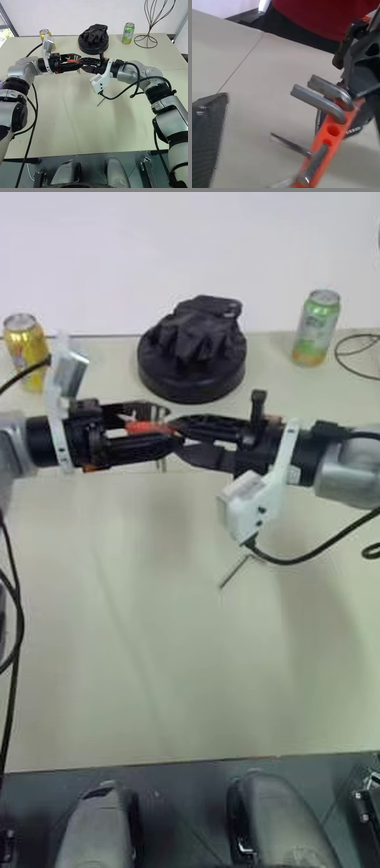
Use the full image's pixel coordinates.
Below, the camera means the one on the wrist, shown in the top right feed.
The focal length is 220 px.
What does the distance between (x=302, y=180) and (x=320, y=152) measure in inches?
0.51

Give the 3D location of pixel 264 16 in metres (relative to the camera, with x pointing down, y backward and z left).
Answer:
(-0.300, -0.835, 0.082)

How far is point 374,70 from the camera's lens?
0.10 meters

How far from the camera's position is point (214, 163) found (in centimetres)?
8.2

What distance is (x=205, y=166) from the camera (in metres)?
0.07

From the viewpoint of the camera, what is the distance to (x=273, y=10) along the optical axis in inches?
31.52

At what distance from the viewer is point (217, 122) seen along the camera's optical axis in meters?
0.08

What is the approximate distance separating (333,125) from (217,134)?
47mm

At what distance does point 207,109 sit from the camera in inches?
2.99

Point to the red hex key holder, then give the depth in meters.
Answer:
(320, 166), 0.088 meters

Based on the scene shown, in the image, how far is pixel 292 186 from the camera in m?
0.09

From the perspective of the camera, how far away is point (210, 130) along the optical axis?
0.08 meters

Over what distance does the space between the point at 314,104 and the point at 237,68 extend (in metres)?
0.38

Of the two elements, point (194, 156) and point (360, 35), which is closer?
point (194, 156)

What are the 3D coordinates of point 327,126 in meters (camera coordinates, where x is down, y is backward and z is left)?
(0.014, -0.093, -0.017)

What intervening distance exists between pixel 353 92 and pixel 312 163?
3.3 centimetres

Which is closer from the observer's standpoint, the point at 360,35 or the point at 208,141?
the point at 208,141

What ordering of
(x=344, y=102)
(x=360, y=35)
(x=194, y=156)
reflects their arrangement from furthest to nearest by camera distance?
(x=360, y=35) > (x=344, y=102) > (x=194, y=156)
